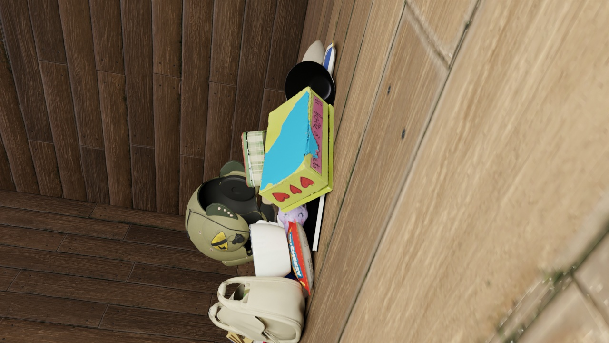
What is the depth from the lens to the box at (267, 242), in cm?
98.2
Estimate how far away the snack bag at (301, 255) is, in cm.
82.0
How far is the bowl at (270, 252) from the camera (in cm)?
81.8
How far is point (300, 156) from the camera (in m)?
0.79
